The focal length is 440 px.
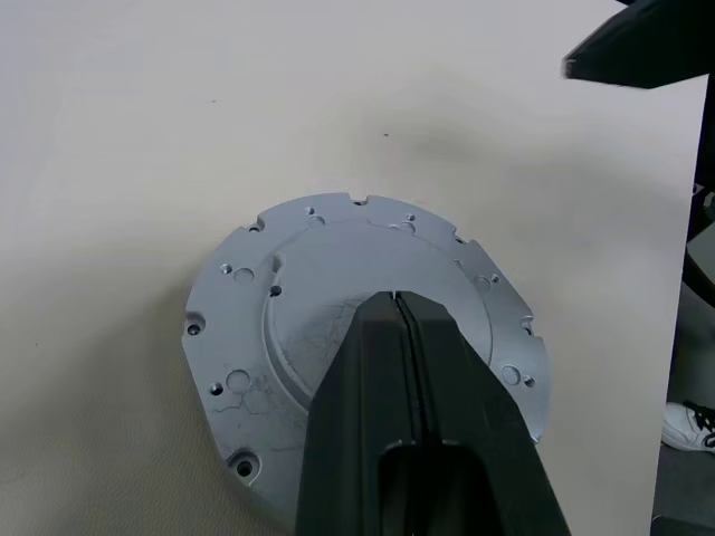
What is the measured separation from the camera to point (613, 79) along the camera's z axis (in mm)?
131

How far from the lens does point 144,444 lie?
0.385 feet

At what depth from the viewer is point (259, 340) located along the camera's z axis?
0.10 m

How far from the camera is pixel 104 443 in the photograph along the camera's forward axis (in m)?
0.12

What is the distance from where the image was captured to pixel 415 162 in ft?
0.69

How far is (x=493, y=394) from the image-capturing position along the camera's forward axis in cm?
6.3

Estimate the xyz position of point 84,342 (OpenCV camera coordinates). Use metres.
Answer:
(-0.083, 0.021, 0.130)

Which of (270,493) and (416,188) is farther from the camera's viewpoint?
(416,188)

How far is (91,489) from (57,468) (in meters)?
0.01

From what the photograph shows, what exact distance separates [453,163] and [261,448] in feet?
0.55

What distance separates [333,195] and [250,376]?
0.06 metres

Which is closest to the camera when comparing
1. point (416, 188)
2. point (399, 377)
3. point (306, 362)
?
point (399, 377)

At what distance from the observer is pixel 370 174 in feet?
0.65

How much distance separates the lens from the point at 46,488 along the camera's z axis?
0.354 feet

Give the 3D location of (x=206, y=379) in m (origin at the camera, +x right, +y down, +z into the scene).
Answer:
(-0.033, 0.023, 0.092)

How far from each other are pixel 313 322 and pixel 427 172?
0.418 feet

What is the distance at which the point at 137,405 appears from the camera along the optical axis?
0.402 ft

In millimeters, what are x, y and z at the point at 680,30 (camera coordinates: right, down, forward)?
(88, -67, 121)

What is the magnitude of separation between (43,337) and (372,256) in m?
0.10

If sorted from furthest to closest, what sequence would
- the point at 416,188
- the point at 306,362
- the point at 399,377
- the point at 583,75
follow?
the point at 416,188 → the point at 583,75 → the point at 306,362 → the point at 399,377

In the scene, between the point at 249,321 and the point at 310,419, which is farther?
the point at 249,321

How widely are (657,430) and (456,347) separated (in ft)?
0.45
